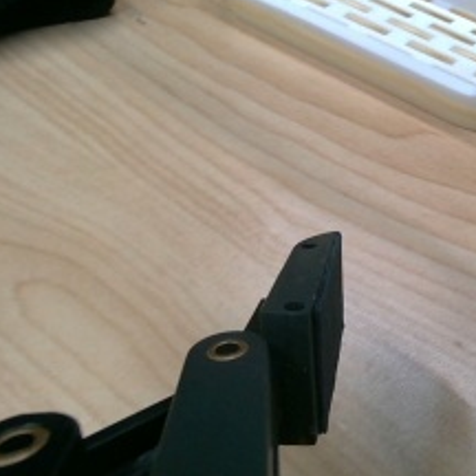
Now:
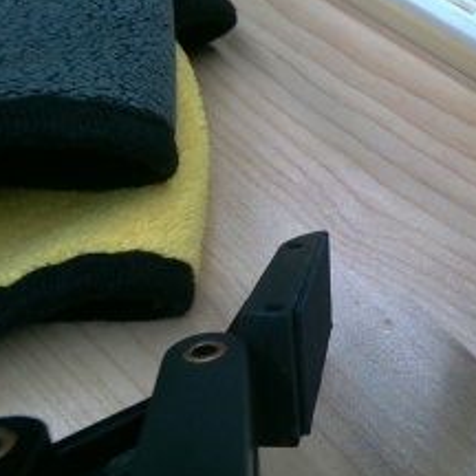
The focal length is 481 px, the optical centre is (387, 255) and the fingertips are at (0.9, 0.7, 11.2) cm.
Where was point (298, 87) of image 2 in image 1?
[228, 119]
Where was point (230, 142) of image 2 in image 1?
[163, 176]
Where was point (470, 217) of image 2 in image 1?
[391, 222]
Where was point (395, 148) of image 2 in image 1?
[319, 166]
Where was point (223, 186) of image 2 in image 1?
[158, 217]
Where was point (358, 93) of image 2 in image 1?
[283, 119]
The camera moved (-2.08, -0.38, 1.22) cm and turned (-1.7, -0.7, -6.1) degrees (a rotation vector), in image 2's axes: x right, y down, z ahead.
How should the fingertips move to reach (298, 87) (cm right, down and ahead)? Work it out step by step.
Match in image 1: (228, 119)
Lens distortion: small
Corrected for the turn = (228, 119) rotated by (1.7, 0.7, 6.1) degrees = (249, 88)
Disparity in x = 249 − 298 = -49 px
Pixels from centre = 249 − 387 = -138 px
Depth = (focal length × move right − pixels from centre × move ahead) ÷ disparity = (481 × (-2.08) − (-138) × 1.22) ÷ (-49) = (-1000.48 − (-168.36)) ÷ (-49) = -832.12 ÷ (-49) = 17.0 cm
Right of the camera = (x − centre x) × depth ÷ focal length = (298 − 387) × 17.0 ÷ 481 = -3.1 cm
Down from the camera = (y − centre y) × depth ÷ focal length = (87 − 255) × 17.0 ÷ 481 = -5.9 cm
From the fingertips = (right, down, depth) − fingertips = (-3.1, -5.9, 17.0) − (0.9, 0.7, 11.2) = (-4.0, -6.6, 5.8) cm
Between the fingers? no
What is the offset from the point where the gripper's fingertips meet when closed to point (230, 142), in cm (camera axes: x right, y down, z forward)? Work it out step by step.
Match in image 1: (163, 176)
Lens distortion: small
Corrected for the turn = (163, 176) rotated by (1.7, 0.7, 6.1) degrees = (179, 139)
Disparity in x = 179 − 230 = -51 px
Pixels from centre = 179 − 387 = -208 px
Depth = (focal length × move right − pixels from centre × move ahead) ÷ disparity = (481 × (-2.08) − (-208) × 1.22) ÷ (-51) = (-1000.48 − (-253.76)) ÷ (-51) = -746.72 ÷ (-51) = 14.6 cm
Right of the camera = (x − centre x) × depth ÷ focal length = (230 − 387) × 14.6 ÷ 481 = -4.8 cm
Down from the camera = (y − centre y) × depth ÷ focal length = (142 − 255) × 14.6 ÷ 481 = -3.4 cm
From the fingertips = (right, down, depth) − fingertips = (-4.8, -3.4, 14.6) − (0.9, 0.7, 11.2) = (-5.7, -4.1, 3.4) cm
Between the fingers? no
